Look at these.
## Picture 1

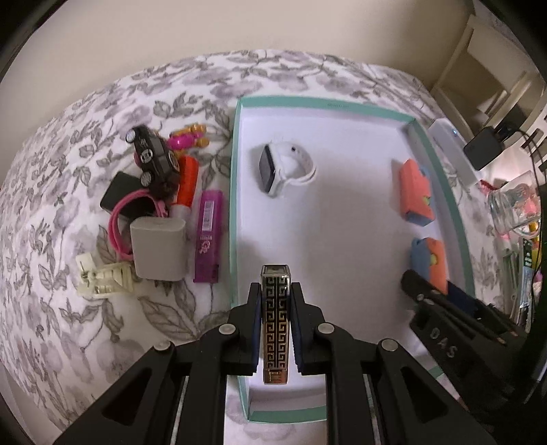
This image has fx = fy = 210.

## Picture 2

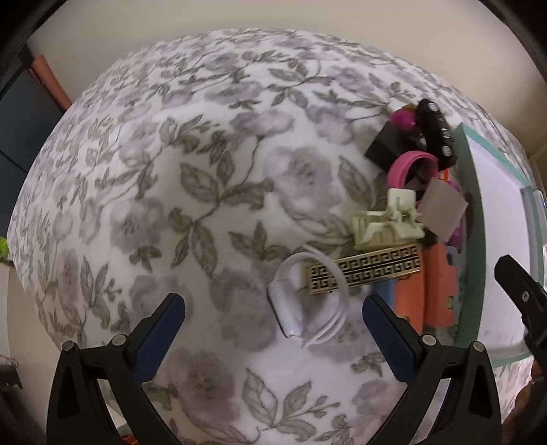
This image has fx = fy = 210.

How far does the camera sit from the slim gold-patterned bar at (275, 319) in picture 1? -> Approx. 107 mm
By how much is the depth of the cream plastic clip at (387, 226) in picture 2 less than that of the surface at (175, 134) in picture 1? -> 43 mm
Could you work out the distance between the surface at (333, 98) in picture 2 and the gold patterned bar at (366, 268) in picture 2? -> Approx. 207 mm
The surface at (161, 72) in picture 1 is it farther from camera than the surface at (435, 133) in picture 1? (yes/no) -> Yes
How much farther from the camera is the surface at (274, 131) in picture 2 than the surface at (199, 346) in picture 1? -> 131 mm
